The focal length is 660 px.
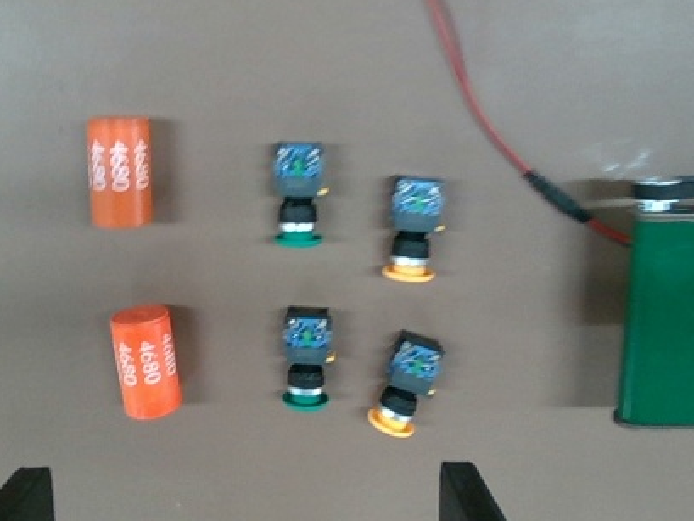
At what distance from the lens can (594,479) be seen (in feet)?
1.913

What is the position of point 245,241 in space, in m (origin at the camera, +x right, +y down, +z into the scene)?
(-0.082, -0.015, 0.522)

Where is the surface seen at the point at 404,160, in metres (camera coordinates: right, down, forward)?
(0.043, -0.077, 0.507)

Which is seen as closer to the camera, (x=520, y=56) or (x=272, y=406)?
(x=520, y=56)

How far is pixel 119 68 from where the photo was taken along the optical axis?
1.576 ft

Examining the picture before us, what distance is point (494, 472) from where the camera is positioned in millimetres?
580

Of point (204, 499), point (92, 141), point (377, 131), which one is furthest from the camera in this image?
point (204, 499)

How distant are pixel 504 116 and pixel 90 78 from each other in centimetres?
31.5

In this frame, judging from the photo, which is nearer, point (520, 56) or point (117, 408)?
point (520, 56)

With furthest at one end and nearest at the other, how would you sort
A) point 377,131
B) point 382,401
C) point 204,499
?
point 204,499
point 382,401
point 377,131

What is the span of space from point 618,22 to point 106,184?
389 millimetres

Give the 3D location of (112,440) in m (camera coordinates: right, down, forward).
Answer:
(-0.204, 0.157, 0.563)

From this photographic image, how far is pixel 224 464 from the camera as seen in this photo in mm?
573

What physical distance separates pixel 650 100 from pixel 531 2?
115 millimetres

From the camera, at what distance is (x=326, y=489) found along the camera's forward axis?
58.1cm

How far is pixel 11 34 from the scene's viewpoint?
470mm

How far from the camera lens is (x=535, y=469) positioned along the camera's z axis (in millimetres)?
580

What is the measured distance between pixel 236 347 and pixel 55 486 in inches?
8.43

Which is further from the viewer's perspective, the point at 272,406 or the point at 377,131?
the point at 272,406

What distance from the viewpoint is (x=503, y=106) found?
0.497 m

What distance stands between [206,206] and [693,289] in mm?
354

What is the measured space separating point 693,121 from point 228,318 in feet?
1.269

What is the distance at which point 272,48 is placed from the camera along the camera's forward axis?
480 millimetres
